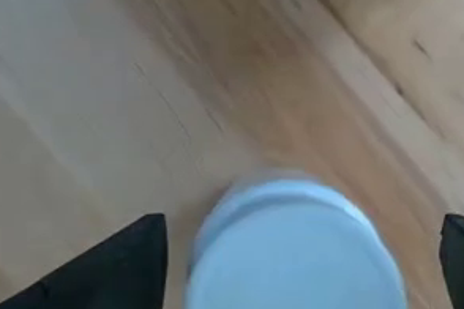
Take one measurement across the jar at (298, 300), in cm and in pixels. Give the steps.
Actual size: about 3.5 cm
Opposite edges: (183, 300), (406, 300)
Size in the image = 406 - 183 = 223 px
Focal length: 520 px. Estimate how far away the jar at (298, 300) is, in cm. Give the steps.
Distance = focal length * actual size / size in the image = 520 * 3.5 / 223 = 8.2 cm
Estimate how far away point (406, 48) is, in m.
0.153
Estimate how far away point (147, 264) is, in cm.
9.1
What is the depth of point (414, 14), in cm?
15.3
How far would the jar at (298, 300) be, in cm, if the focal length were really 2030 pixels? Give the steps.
Distance = focal length * actual size / size in the image = 2030 * 3.5 / 223 = 31.9 cm
